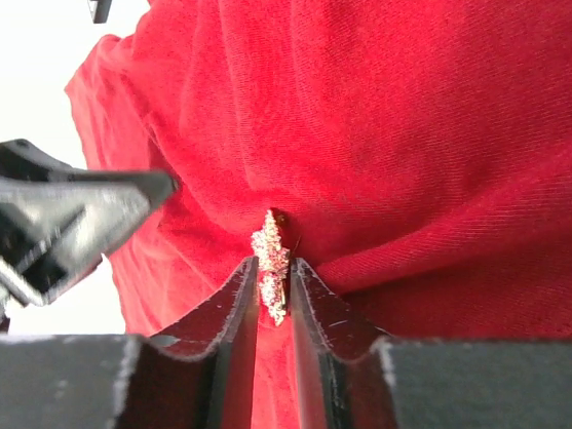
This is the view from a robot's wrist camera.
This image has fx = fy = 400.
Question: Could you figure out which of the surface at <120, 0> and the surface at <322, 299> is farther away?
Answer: the surface at <120, 0>

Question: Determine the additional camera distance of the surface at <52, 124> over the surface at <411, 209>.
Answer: around 21.1 inches

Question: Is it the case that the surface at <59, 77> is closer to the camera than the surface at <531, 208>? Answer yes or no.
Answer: no

